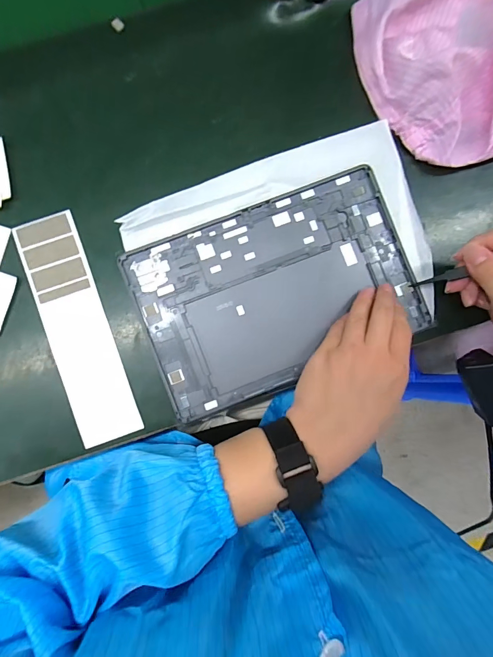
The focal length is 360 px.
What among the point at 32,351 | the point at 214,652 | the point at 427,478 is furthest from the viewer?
the point at 427,478

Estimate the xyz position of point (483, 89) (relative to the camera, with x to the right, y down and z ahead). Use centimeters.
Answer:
(22.7, -23.0, 34.1)

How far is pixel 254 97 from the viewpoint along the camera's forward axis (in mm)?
357

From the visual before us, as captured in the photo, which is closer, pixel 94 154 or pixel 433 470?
pixel 94 154

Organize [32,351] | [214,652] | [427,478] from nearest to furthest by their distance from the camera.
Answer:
1. [214,652]
2. [32,351]
3. [427,478]

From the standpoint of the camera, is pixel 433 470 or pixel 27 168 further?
pixel 433 470

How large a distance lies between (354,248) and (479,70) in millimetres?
208

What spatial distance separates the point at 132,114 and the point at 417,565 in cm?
43.4

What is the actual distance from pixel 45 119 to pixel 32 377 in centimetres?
24.5

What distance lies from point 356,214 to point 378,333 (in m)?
0.127

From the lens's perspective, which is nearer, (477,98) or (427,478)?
(477,98)

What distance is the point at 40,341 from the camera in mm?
333

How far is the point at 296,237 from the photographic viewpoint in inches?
13.49

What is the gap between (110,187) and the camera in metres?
0.342

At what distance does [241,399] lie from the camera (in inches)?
13.02

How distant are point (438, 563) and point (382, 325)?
164mm

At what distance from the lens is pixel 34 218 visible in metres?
0.338

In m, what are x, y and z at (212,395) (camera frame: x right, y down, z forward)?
(-0.032, 0.063, 0.333)

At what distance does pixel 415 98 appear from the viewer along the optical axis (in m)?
0.330

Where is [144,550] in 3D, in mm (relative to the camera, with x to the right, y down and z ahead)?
(-62, 134, 215)

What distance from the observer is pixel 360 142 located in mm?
338

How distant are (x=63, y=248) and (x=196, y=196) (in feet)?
0.444

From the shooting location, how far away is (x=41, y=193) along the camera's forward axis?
33.6cm
